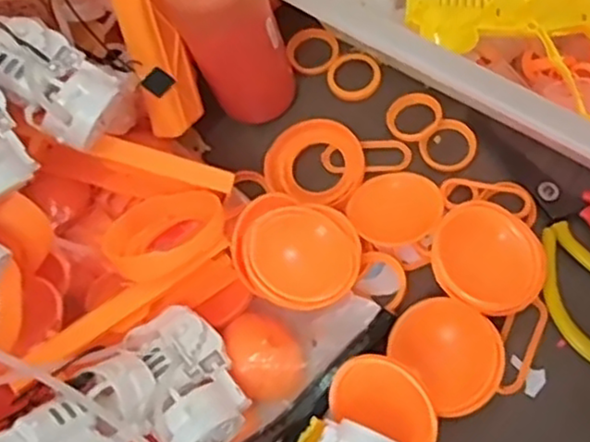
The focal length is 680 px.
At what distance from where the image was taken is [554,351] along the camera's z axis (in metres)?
0.357

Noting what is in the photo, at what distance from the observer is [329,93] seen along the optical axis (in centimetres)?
44.2

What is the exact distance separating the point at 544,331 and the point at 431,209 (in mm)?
91

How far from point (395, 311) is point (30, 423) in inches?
6.79

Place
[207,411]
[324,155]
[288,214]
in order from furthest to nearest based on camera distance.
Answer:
[324,155] > [288,214] > [207,411]

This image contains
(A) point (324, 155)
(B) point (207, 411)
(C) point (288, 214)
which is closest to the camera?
(B) point (207, 411)

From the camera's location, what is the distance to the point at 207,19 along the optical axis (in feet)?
1.172

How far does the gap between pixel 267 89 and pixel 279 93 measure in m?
0.014

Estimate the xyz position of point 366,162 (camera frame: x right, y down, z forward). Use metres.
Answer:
(0.045, -0.036, 0.417)

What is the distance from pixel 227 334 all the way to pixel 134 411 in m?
0.058

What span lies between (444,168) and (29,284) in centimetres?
22.7

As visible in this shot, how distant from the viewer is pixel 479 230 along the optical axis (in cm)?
35.8

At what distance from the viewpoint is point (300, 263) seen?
14.08 inches

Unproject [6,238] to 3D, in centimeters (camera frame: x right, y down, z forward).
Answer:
(-12.6, 0.5, 34.1)

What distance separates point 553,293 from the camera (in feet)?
1.176

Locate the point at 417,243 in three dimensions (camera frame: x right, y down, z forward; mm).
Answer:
(71, 13, 391)

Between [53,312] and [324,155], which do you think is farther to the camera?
[324,155]

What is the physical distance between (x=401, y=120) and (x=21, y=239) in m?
0.219

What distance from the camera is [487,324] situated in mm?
350

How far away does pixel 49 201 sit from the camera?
0.391 meters

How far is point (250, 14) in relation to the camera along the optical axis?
1.201 feet

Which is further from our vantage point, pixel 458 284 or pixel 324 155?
pixel 324 155
